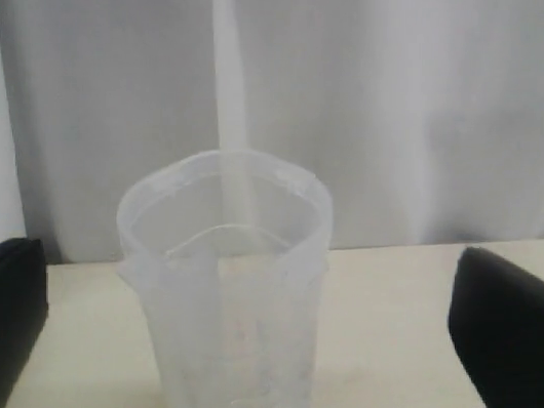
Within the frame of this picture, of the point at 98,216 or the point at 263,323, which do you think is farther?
the point at 98,216

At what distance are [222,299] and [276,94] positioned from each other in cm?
20.0

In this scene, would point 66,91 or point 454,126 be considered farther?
point 454,126

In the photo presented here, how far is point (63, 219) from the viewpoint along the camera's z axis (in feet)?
1.30

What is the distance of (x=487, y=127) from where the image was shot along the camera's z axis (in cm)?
37.7

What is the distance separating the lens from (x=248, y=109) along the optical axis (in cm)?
34.2

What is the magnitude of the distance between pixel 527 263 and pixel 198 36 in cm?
31.2

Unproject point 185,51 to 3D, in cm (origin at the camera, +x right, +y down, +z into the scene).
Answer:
(-5.5, -9.6, 31.1)

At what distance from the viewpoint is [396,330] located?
36.2 centimetres

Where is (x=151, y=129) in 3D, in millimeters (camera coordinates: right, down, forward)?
(-84, -52, 346)

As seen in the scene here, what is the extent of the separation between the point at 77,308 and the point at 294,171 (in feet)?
0.78

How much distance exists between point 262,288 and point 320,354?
19.1 centimetres

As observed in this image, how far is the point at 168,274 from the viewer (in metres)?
0.17

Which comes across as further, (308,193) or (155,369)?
(155,369)

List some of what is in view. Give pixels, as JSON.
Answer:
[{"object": "translucent beaker", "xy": [228, 325]}]

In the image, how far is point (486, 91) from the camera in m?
0.36

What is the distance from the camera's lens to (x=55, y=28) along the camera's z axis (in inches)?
11.88

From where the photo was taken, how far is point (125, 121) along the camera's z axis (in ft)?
1.12
